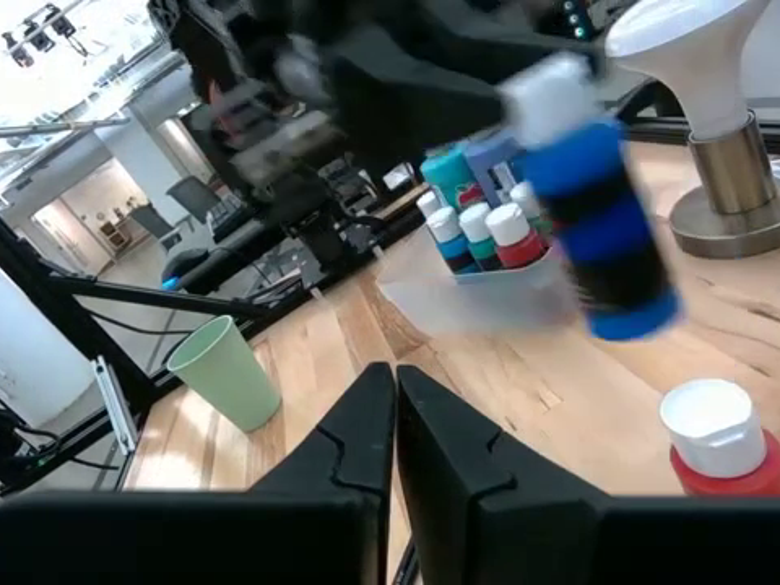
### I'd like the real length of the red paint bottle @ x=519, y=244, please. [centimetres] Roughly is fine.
about 5 cm

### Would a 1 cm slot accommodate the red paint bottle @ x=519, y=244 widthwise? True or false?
false

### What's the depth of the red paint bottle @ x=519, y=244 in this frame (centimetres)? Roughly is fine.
about 39 cm

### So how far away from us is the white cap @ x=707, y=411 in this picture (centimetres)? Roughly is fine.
about 18 cm

